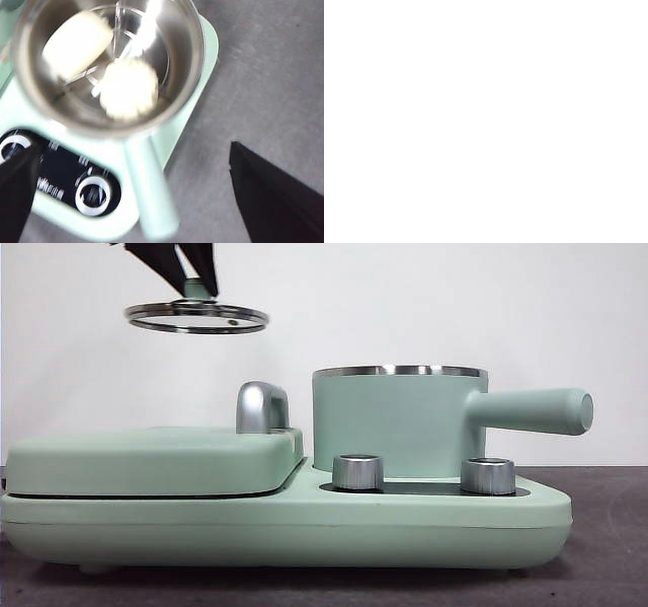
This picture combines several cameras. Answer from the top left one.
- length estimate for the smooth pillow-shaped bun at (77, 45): 0.064m
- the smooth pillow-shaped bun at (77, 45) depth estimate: 0.291m
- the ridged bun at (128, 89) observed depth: 0.295m
